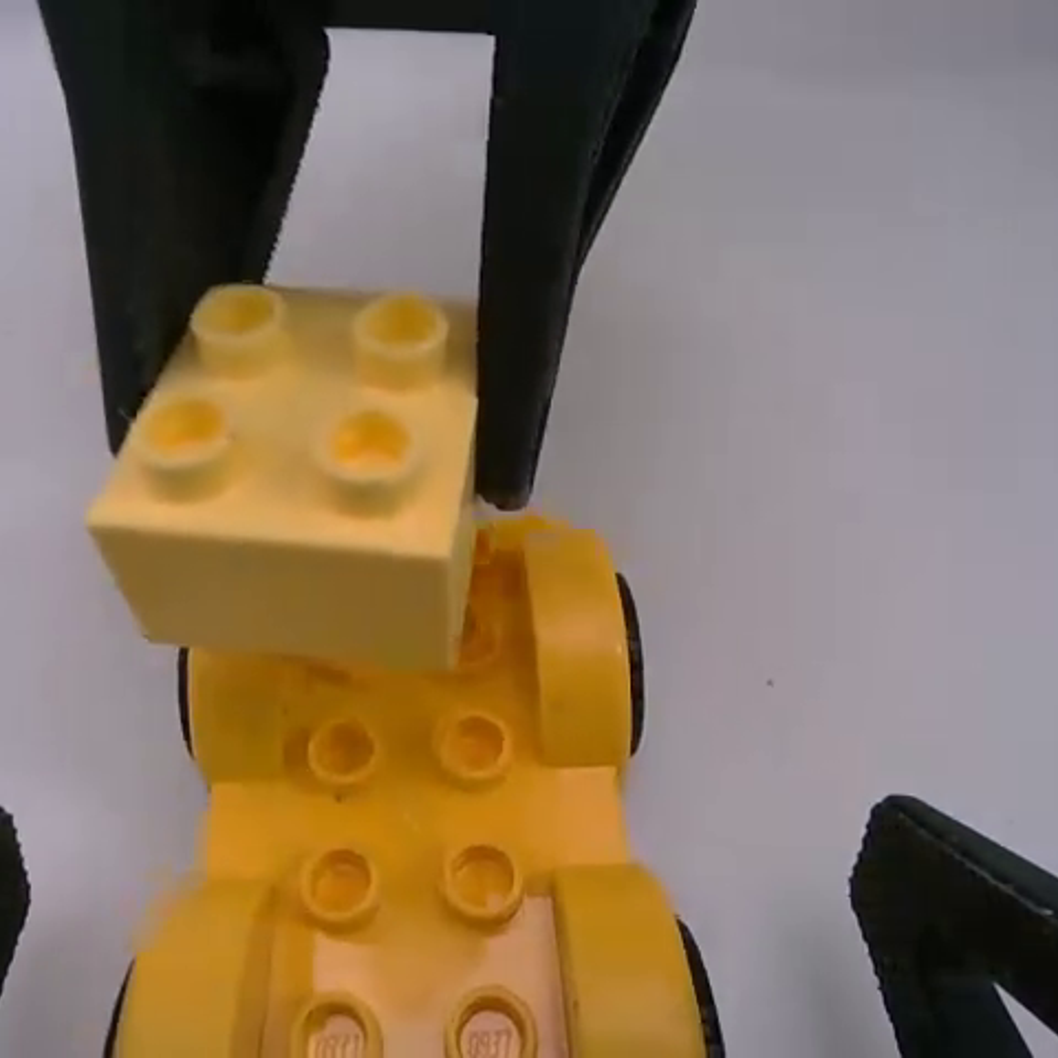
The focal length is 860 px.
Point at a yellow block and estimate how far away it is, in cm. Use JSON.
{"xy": [298, 583], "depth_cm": 7.8}
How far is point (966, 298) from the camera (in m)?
0.201
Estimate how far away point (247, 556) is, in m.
0.076
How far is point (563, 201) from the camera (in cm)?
7.8
